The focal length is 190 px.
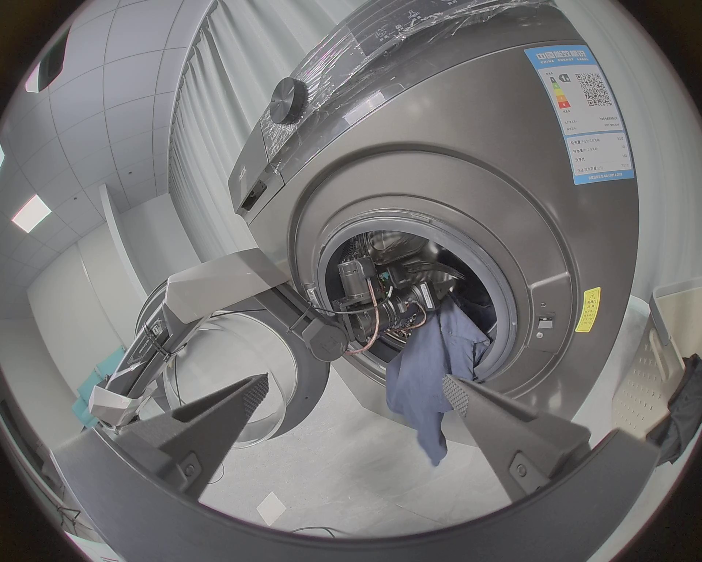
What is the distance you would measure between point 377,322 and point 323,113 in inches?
10.47

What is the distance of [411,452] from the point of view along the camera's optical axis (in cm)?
42.3

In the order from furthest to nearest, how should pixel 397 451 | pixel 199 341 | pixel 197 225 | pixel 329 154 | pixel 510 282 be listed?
pixel 197 225 → pixel 397 451 → pixel 199 341 → pixel 329 154 → pixel 510 282

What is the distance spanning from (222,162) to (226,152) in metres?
0.12

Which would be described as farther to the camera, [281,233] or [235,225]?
[235,225]

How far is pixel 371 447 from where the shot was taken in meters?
0.49

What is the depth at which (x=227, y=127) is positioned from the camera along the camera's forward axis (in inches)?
36.93

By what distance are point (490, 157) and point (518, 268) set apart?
0.11 meters

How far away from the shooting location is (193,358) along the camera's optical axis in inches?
11.75

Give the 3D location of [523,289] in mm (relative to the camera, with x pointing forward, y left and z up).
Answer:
(152, -175, -9)

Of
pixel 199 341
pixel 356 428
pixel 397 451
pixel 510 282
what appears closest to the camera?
pixel 510 282

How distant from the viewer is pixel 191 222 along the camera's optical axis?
93.86 inches

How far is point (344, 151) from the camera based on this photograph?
0.590ft

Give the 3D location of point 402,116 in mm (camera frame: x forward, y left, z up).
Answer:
(130, -45, 143)

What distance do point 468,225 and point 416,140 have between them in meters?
0.09

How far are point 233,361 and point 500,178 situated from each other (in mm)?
482

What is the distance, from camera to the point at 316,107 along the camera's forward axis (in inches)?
6.10

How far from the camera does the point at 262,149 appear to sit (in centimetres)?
23.7

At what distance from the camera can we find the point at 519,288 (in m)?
0.15

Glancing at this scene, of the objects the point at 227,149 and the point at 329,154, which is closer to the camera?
the point at 329,154

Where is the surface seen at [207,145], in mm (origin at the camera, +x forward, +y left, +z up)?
(1166, 1233, 1165)

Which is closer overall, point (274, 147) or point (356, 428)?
point (274, 147)

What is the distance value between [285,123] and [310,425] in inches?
35.80
